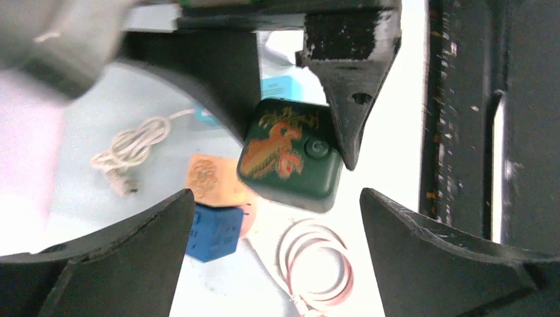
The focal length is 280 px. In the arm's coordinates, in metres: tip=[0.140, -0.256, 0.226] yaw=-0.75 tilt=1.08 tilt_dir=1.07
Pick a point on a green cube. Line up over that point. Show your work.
Green cube: at (290, 160)
Where the gripper would land: (281, 193)
Error right in the picture ~ 0.004 m
Error up in the picture ~ 0.018 m
Picture right, in the arm's axes = (cos(yaw), sin(yaw)) = (cos(-0.75), sin(-0.75)) = (0.732, -0.682)
Picture up, in the arm's axes = (-sin(yaw), cos(yaw)) = (0.682, 0.732)
Move = error right * picture right + error up * picture up = 0.004 * (0.732, -0.682) + 0.018 * (0.682, 0.732) = (0.015, 0.010) m
Goal = tip + move = (0.140, -0.256) + (0.015, 0.010) = (0.155, -0.246) m
Length of the move = sqrt(0.015**2 + 0.010**2) = 0.018 m
Already lined up (within 0.02 m)? 0.018 < 0.02, so yes
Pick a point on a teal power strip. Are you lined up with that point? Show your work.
Teal power strip: at (280, 87)
Where the gripper would land: (281, 193)
Error right in the picture ~ -0.082 m
Error up in the picture ~ 0.142 m
Picture right, in the arm's axes = (cos(yaw), sin(yaw)) = (cos(-0.75), sin(-0.75)) = (0.732, -0.682)
Picture up, in the arm's axes = (-sin(yaw), cos(yaw)) = (0.682, 0.732)
Move = error right * picture right + error up * picture up = -0.082 * (0.732, -0.682) + 0.142 * (0.682, 0.732) = (0.037, 0.160) m
Goal = tip + move = (0.140, -0.256) + (0.037, 0.160) = (0.177, -0.096) m
Length of the move = sqrt(0.037**2 + 0.160**2) = 0.164 m
Lined up (within 0.02 m)? 0.164 >= 0.02, so no
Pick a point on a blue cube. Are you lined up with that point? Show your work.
Blue cube: at (216, 224)
Where the gripper would land: (281, 193)
Error right in the picture ~ -0.139 m
Error up in the picture ~ -0.030 m
Picture right, in the arm's axes = (cos(yaw), sin(yaw)) = (cos(-0.75), sin(-0.75)) = (0.732, -0.682)
Picture up, in the arm's axes = (-sin(yaw), cos(yaw)) = (0.682, 0.732)
Move = error right * picture right + error up * picture up = -0.139 * (0.732, -0.682) + (-0.030) * (0.682, 0.732) = (-0.122, 0.073) m
Goal = tip + move = (0.140, -0.256) + (-0.122, 0.073) = (0.018, -0.183) m
Length of the move = sqrt((-0.122)**2 + 0.073**2) = 0.142 m
Lined up (within 0.02 m)? 0.142 >= 0.02, so no
